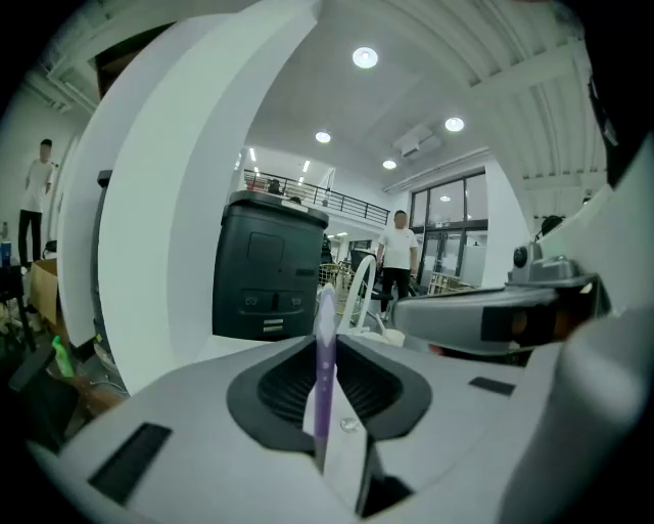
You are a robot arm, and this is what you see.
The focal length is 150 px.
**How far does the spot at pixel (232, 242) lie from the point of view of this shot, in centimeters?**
Roughly 59.5 centimeters from the viewpoint.

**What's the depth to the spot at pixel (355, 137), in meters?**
Depth: 4.265 meters.

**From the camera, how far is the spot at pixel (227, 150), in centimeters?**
That's 30.2 centimeters.

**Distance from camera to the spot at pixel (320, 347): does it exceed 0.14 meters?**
No

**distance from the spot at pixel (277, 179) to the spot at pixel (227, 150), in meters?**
Somewhere around 5.904 meters.

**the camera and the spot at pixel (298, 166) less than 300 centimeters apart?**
No

